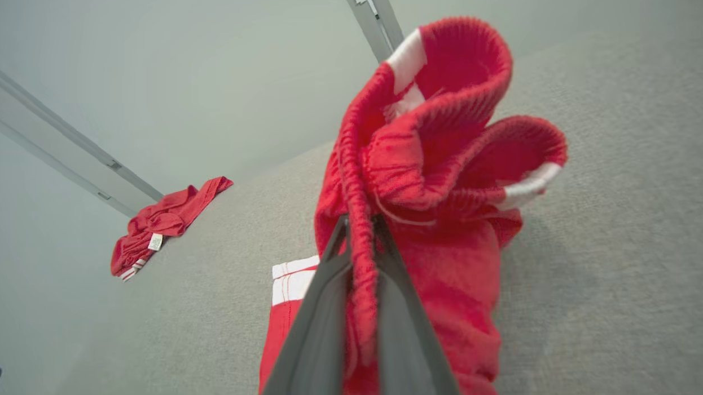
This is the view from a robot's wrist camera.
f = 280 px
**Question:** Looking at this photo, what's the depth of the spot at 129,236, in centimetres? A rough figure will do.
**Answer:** 56 cm

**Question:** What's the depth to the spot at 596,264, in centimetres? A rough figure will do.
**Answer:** 15 cm

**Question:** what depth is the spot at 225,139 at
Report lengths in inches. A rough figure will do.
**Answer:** 33 in

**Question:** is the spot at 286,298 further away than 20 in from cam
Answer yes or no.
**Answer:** No

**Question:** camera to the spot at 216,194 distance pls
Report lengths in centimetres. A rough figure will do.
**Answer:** 58 cm

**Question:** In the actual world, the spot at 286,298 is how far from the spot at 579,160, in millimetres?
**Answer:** 252 mm

